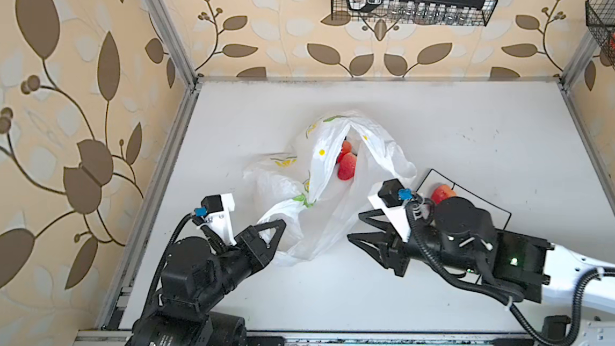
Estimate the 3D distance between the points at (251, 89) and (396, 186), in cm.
78.3
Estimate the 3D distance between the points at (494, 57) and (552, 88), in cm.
21.1
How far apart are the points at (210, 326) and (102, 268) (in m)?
0.448
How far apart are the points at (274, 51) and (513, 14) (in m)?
0.695
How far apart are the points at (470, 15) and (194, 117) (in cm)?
80.8
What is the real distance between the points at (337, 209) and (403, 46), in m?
0.533
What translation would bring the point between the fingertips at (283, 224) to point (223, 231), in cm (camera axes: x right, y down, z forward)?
-8.5, -0.7, -7.4
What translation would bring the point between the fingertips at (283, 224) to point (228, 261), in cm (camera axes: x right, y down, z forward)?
-6.6, 2.8, -10.8
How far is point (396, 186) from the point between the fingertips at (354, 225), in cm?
14.0
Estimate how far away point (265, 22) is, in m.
1.114
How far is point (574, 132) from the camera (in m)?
1.112
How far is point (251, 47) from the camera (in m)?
1.178
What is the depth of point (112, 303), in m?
0.876
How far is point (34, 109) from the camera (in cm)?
66.8
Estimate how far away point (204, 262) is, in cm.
53.0
